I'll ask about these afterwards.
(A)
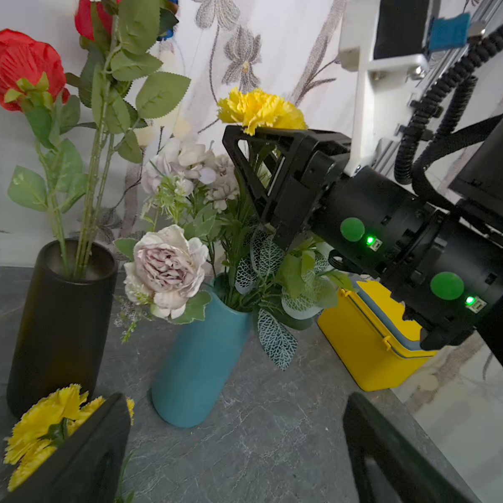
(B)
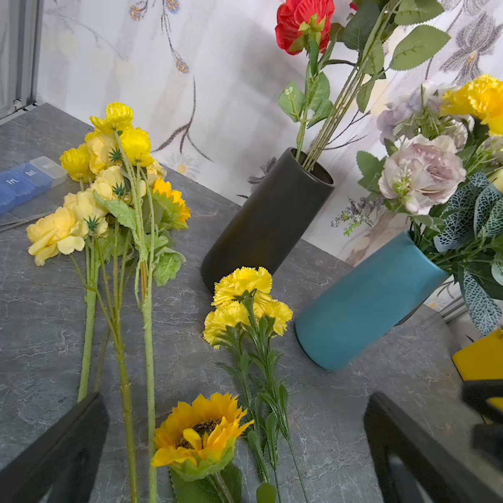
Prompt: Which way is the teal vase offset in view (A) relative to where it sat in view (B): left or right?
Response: left

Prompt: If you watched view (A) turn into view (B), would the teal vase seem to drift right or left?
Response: right

